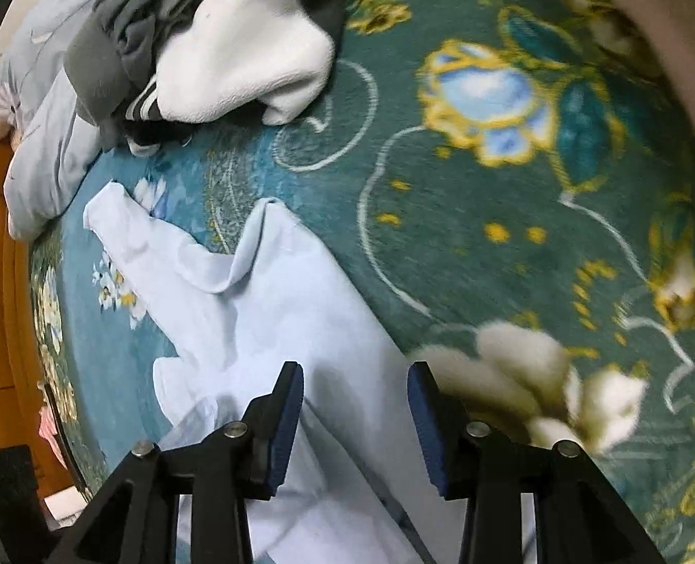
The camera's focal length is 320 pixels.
**between the spot at <101, 372> and the spot at <374, 320> which is further from camera**
the spot at <101, 372>

**distance from camera to the spot at <200, 221>, in mm?**
approximately 223 millimeters

**Which is farther out, the spot at <418, 460> or the spot at <621, 289>?**
the spot at <418, 460>

**Camera-to-spot at <488, 314> range, in mm?**
approximately 137 millimeters

**What distance separates the spot at <370, 289> from the camera, in mm?**
approximately 163 millimeters

